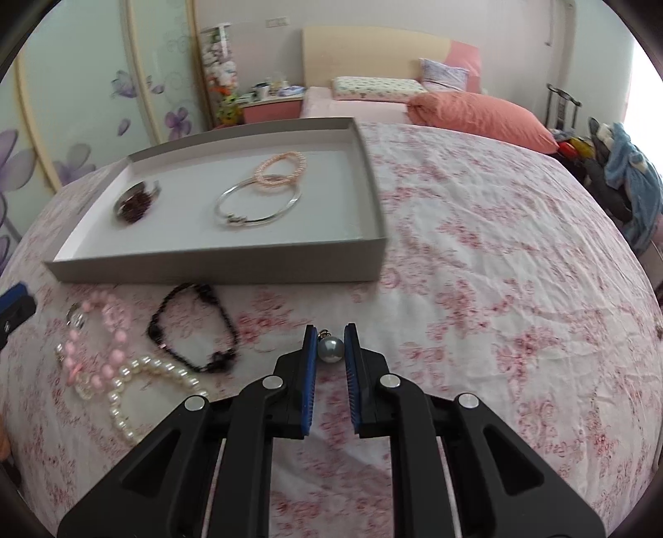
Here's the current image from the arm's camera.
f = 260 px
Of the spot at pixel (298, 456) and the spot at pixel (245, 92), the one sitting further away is the spot at pixel (245, 92).
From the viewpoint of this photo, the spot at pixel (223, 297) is 14.5 cm away.
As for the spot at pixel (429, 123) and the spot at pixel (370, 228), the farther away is the spot at pixel (429, 123).
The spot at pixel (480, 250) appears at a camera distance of 16.5 cm.
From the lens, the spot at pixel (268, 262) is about 13.1 cm away.
